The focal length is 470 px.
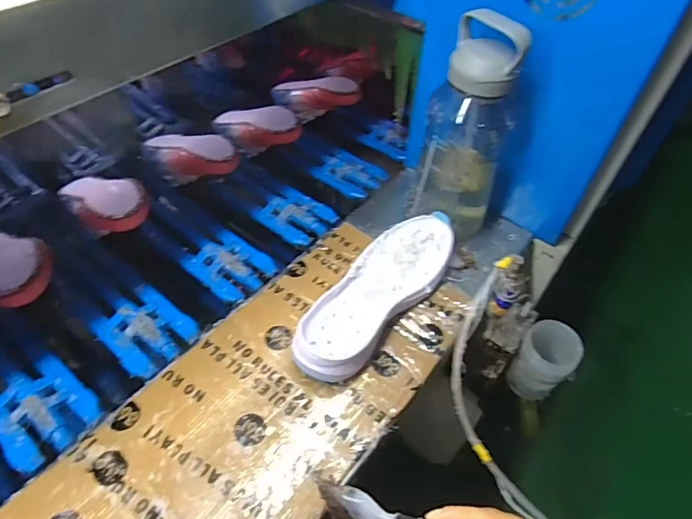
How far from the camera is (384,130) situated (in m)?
0.931

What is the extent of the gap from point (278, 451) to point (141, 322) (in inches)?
10.23

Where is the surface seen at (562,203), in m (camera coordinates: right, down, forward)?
(0.318, -0.082, 0.670)

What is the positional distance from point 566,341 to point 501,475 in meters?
0.243

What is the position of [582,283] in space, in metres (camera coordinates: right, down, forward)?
(0.908, 0.089, 1.771)

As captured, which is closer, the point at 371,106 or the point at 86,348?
the point at 86,348

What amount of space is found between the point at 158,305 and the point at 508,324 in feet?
1.659

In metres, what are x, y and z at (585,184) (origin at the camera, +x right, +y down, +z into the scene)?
(0.328, -0.103, 0.625)

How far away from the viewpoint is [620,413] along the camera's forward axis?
1.861 m

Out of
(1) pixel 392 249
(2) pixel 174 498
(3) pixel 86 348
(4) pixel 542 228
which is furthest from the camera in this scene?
(3) pixel 86 348

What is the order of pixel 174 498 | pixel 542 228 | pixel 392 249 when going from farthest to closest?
pixel 542 228, pixel 392 249, pixel 174 498

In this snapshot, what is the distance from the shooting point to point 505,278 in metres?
0.588

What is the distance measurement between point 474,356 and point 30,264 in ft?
2.049

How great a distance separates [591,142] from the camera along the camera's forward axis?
22.65 inches

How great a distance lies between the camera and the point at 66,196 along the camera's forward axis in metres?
0.700

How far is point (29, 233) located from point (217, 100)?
1.478ft

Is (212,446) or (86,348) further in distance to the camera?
(86,348)

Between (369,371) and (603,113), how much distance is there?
418 millimetres

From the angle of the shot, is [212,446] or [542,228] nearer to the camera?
[212,446]

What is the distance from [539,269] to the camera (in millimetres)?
763

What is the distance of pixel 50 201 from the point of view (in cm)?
75.3

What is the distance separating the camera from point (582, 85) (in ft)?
1.797

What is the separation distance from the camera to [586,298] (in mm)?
1779
